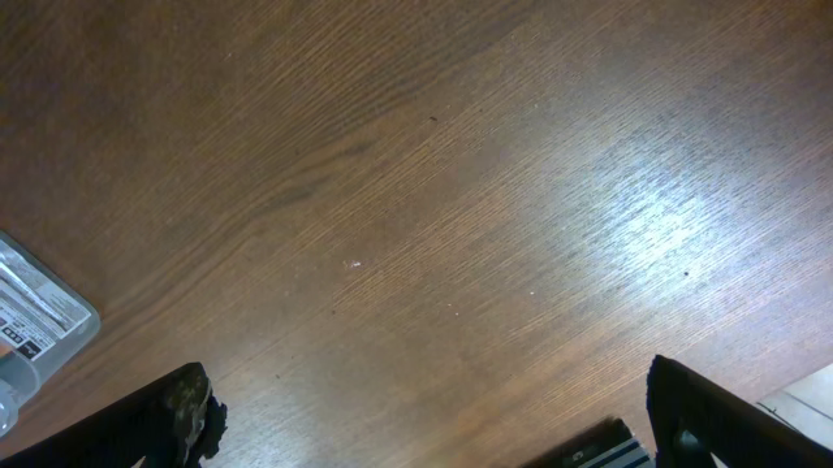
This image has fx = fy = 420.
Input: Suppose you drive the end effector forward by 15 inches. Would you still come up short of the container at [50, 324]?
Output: No.
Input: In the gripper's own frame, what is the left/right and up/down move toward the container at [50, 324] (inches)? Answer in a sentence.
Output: Move the gripper 9.5 inches left and 3.9 inches down.
